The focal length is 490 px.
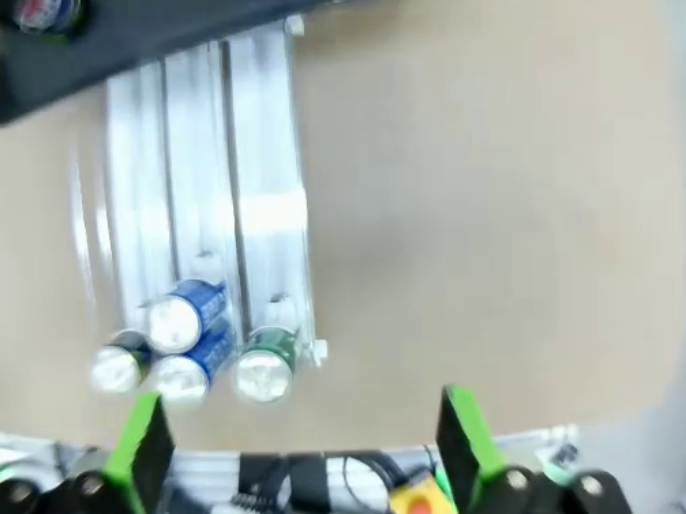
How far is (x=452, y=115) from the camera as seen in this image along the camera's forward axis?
517 mm

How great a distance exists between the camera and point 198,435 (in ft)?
1.866

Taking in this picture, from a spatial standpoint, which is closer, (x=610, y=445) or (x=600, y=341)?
(x=600, y=341)

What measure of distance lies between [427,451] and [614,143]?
20.46 inches

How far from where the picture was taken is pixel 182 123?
512mm

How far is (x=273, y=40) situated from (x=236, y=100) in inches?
3.06

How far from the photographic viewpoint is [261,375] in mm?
407

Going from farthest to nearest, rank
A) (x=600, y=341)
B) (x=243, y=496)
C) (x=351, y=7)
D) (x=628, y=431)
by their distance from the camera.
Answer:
(x=628, y=431) > (x=243, y=496) > (x=600, y=341) > (x=351, y=7)

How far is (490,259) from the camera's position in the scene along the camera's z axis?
1.767 ft

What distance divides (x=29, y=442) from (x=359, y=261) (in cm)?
68.9

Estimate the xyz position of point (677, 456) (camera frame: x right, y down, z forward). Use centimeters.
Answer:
(137.5, 81.6, 158.3)

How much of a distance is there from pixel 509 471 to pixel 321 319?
1.491ft

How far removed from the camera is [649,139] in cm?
52.1

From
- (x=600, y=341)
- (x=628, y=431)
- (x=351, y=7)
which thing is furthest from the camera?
(x=628, y=431)

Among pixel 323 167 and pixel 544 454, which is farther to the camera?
pixel 544 454

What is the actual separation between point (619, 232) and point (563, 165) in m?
0.111

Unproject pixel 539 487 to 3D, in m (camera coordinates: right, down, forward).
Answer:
(0.042, 0.049, 0.092)

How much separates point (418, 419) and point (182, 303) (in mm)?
318

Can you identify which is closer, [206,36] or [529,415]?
[206,36]

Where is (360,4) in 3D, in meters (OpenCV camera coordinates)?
(0.022, -0.279, 0.501)

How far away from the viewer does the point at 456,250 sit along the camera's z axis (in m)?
0.537

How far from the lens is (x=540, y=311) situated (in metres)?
0.547

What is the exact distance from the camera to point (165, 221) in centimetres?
52.5
